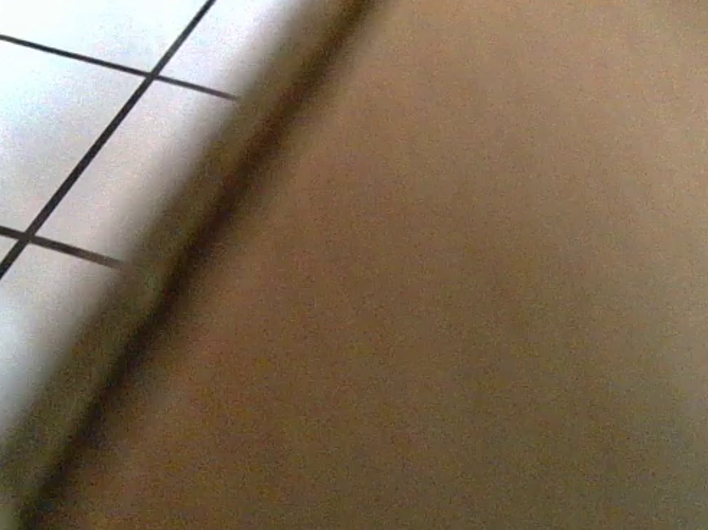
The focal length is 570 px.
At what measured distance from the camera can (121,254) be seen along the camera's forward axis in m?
0.198

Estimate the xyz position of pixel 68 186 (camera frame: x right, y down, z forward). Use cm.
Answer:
(-10.8, -3.0, 21.4)

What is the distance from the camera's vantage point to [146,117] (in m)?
0.242

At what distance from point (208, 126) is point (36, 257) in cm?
8.8

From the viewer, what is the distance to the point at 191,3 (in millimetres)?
297

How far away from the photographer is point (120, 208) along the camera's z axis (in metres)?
0.210

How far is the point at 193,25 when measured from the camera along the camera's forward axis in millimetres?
287

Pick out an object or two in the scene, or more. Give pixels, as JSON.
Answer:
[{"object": "paper box", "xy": [508, 346]}]

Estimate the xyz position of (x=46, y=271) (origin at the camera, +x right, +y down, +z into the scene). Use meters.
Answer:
(-0.104, 0.002, 0.191)

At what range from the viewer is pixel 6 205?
0.674ft

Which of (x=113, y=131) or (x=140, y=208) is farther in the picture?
(x=113, y=131)

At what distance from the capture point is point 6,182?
8.34 inches

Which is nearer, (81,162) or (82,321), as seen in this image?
(82,321)

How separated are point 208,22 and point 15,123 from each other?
107 millimetres

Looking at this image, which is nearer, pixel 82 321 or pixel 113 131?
pixel 82 321

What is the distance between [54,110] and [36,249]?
75 millimetres

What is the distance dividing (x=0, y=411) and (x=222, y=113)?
0.146 m

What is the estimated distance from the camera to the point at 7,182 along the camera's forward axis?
212mm
